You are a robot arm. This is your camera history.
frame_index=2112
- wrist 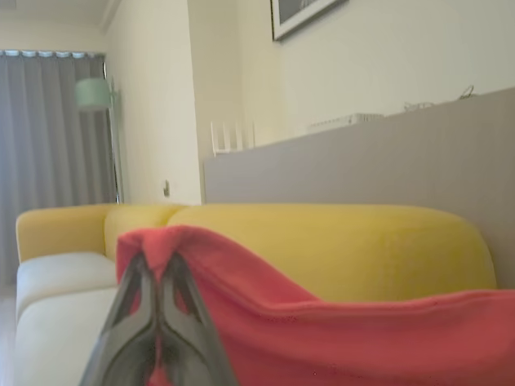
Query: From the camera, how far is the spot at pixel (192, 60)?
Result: about 2.0 metres
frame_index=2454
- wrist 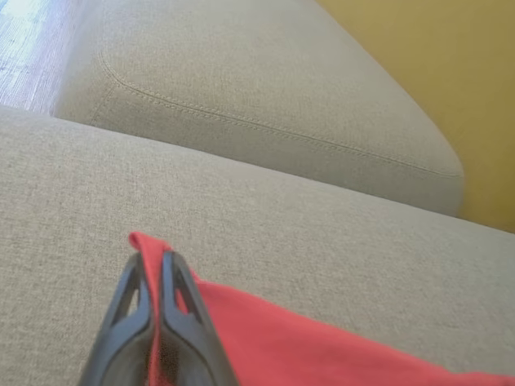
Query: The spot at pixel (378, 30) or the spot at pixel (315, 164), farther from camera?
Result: the spot at pixel (378, 30)
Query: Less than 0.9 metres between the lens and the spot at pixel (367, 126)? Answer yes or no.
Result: yes
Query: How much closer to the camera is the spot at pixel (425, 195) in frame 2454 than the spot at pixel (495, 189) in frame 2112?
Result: 0.3 metres
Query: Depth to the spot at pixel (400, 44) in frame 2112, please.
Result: about 1.4 metres
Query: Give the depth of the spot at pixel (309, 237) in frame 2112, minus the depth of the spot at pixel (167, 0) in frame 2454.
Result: 0.3 metres
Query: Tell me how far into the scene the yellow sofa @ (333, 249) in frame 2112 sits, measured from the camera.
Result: about 0.8 metres
